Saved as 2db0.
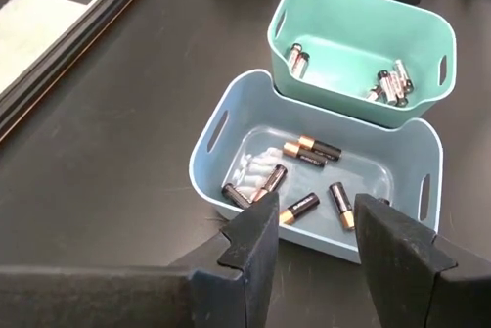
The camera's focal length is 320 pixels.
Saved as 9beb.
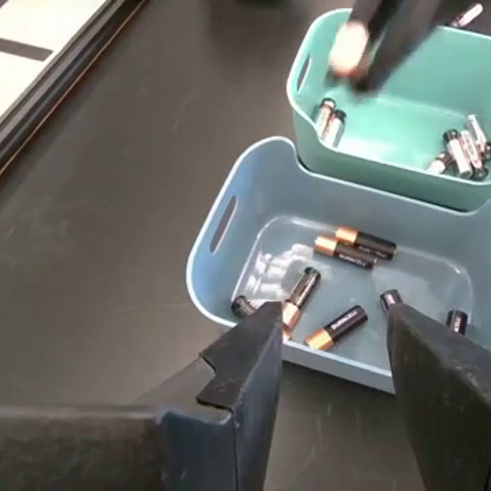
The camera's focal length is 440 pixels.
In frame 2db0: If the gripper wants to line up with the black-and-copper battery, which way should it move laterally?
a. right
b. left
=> a
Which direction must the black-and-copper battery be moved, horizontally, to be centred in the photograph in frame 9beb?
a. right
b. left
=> b
